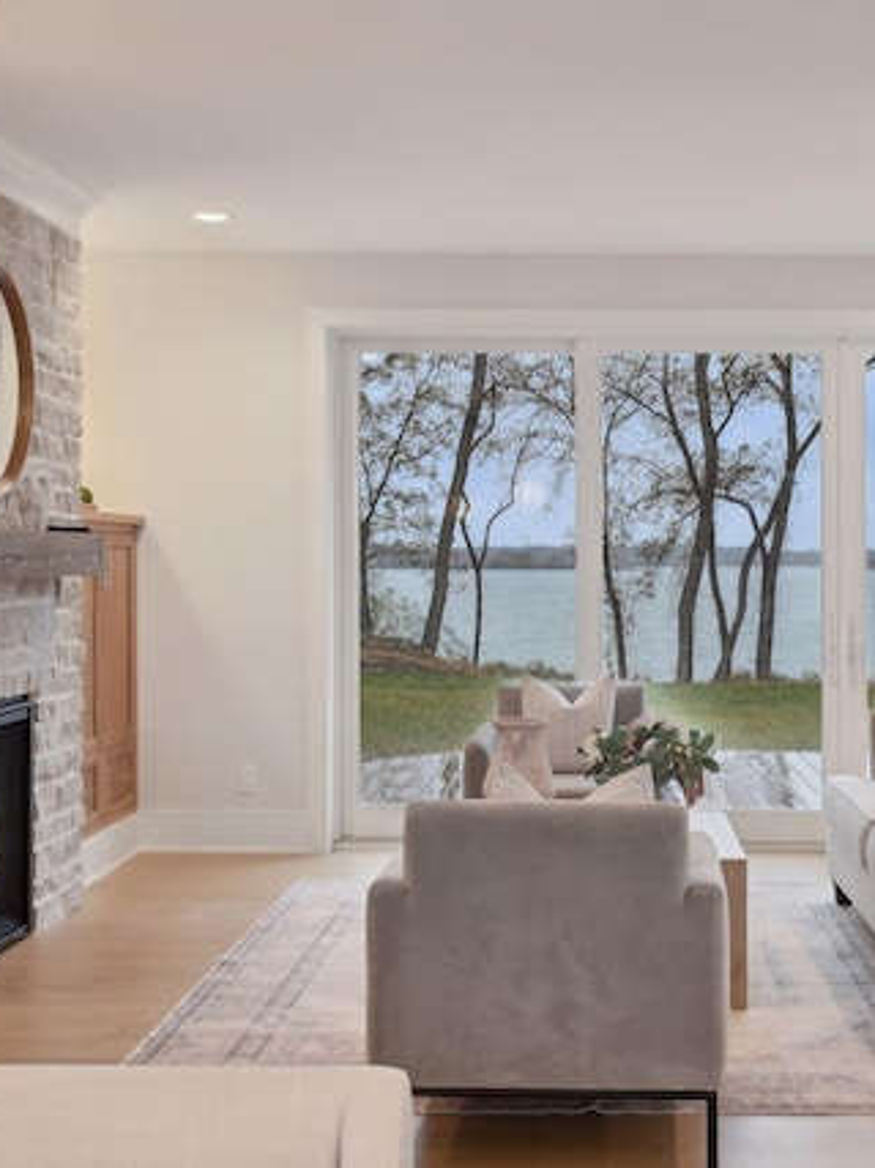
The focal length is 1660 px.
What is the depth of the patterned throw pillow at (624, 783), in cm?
400.8
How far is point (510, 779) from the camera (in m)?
3.877
